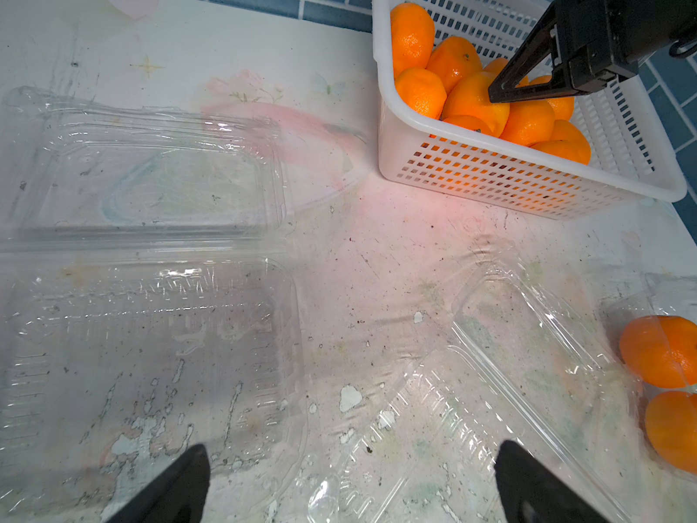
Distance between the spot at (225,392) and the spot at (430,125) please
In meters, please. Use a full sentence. The real-world distance between the spot at (225,392) and the spot at (430,125) is approximately 0.257 meters.
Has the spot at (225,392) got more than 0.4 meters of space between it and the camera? no
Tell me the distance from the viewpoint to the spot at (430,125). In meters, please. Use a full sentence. The range from the camera to the spot at (430,125) is 0.248 meters.
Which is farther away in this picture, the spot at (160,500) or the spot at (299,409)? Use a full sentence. In terms of distance to the camera, between the spot at (160,500) and the spot at (299,409) the larger belongs to the spot at (299,409).
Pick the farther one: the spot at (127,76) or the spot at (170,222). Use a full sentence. Between the spot at (170,222) and the spot at (127,76), the one that lies farther from the camera is the spot at (127,76).
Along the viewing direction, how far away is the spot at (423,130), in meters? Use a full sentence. From where the picture was taken, the spot at (423,130) is about 0.252 meters away.
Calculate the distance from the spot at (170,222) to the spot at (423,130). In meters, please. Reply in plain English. Straight-line distance, the spot at (170,222) to the spot at (423,130): 0.230 meters.
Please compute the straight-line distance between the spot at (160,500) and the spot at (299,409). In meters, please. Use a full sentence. The segment joining the spot at (160,500) and the spot at (299,409) has a length of 0.172 meters.
